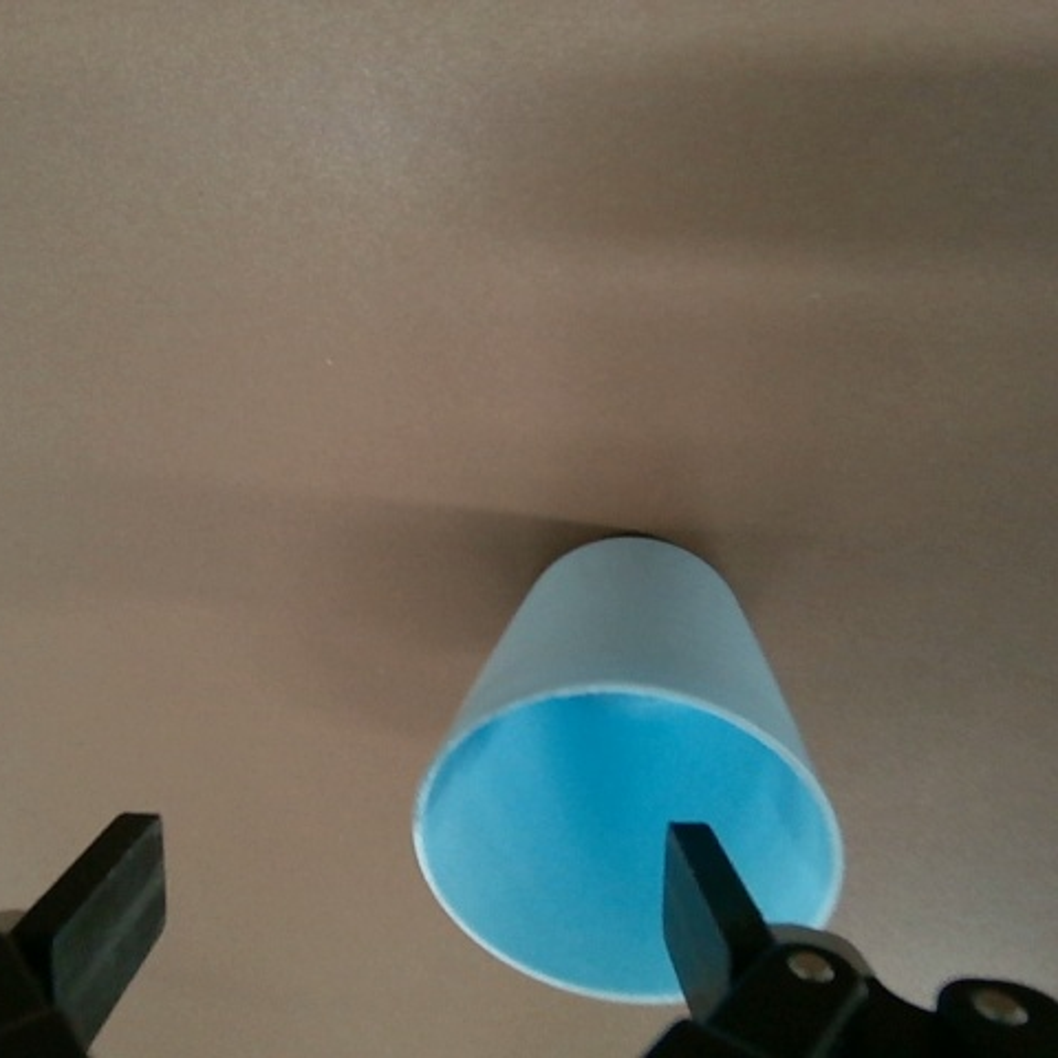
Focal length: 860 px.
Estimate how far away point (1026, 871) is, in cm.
23.7
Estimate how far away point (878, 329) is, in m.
0.19
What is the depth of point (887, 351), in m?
0.19
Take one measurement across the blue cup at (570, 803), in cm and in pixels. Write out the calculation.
True span ≈ 7.6 cm
Edges: (424, 877), (781, 698)
Apparent span = √((781 - 424)² + (877 - 698)²) = 399 px
